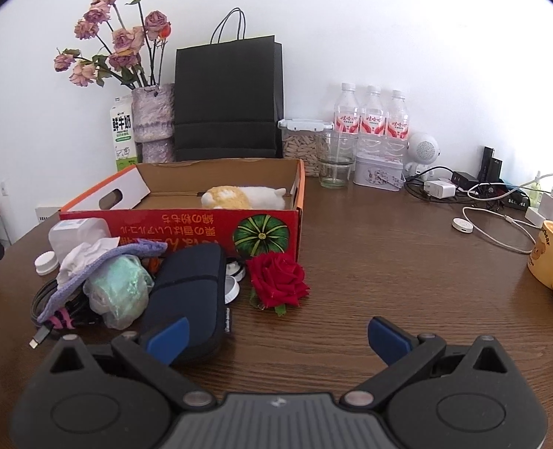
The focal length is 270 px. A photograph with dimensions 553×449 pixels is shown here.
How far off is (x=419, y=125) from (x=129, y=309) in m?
0.728

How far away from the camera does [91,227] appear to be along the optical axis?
10.55 inches

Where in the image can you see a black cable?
[40,305]

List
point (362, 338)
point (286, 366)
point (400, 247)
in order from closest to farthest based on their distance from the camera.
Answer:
point (286, 366)
point (362, 338)
point (400, 247)

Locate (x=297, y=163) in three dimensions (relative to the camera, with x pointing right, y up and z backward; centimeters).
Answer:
(3.7, 10.7, -47.6)

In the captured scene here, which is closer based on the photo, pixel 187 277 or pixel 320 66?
pixel 187 277

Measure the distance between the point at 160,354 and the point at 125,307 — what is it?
0.141 meters

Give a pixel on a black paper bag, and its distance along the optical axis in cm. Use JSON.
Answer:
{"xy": [226, 100], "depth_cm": 57.7}

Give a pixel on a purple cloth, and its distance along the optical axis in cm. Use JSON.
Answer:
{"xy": [105, 263], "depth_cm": 20.5}

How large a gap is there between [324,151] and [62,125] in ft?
3.247

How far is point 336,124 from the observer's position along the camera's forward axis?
609 millimetres

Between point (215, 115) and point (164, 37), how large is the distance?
0.750ft

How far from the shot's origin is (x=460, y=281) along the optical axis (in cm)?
27.8

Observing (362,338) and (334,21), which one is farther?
(334,21)

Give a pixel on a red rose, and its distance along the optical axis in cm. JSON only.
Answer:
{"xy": [276, 279], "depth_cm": 24.5}

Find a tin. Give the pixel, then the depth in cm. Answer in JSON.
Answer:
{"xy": [378, 170], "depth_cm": 55.7}

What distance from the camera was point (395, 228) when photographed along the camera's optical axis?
39.9 centimetres

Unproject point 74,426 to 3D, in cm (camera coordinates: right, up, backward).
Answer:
(-4.3, -4.0, -3.3)

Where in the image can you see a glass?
(334,163)

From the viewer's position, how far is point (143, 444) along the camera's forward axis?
0.112 feet

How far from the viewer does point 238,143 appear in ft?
2.011

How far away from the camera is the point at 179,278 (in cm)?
22.6

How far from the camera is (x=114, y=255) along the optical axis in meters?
0.211
